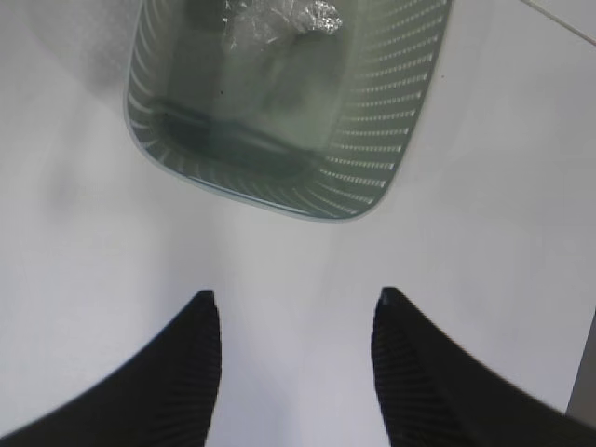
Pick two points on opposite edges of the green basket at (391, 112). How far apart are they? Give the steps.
True size ≈ 16.0 cm
Opposite edges: (124, 110), (420, 110)
Size in pixels = 420 - 124 = 296 px
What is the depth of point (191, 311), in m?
0.102
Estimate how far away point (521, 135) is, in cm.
39.6
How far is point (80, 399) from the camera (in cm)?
7.1
